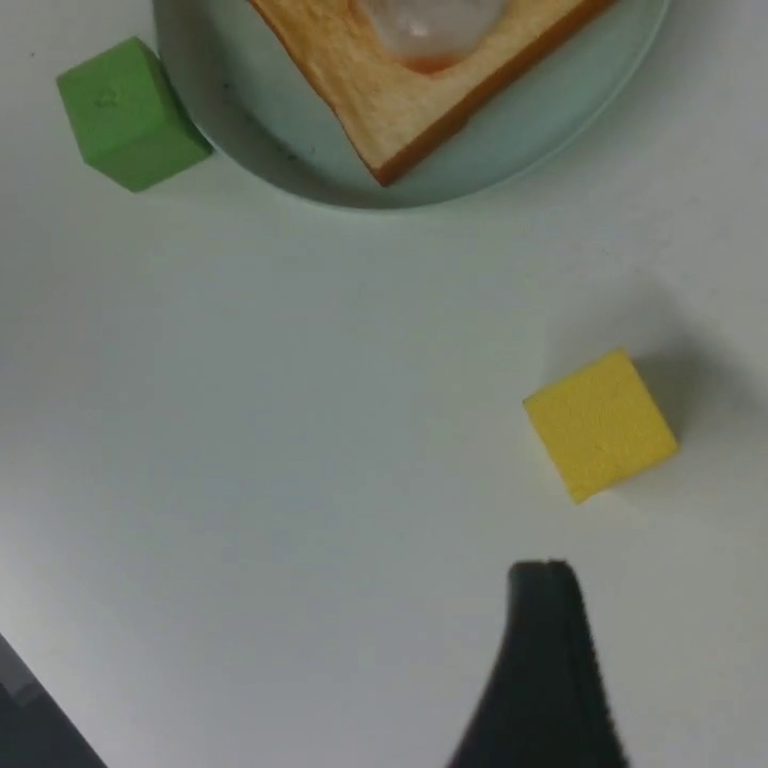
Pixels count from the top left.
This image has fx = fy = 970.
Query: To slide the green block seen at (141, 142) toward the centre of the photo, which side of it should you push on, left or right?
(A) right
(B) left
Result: (B)
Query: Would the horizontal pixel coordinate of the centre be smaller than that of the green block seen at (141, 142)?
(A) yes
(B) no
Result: (B)
